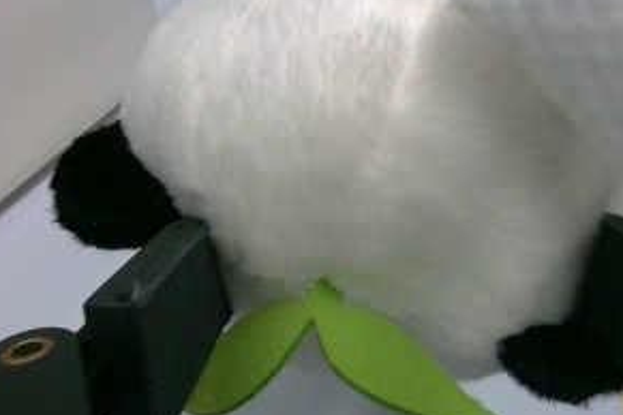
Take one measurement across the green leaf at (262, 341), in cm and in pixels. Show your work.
True size ≈ 3.0 cm
Edges: (191, 412), (305, 299)
Apparent size = sqrt((305 - 191)^2 + (412 - 299)^2) = 161 px
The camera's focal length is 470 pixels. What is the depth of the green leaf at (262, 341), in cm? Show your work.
Distance = focal length * true size / apparent size = 470 * 3.0 / 161 = 8.8 cm
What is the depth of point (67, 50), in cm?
25.4
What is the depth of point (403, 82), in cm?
8.2
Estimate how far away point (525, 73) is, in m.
0.080
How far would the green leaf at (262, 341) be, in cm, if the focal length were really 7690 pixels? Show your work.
Distance = focal length * true size / apparent size = 7690 * 3.0 / 161 = 143.3 cm
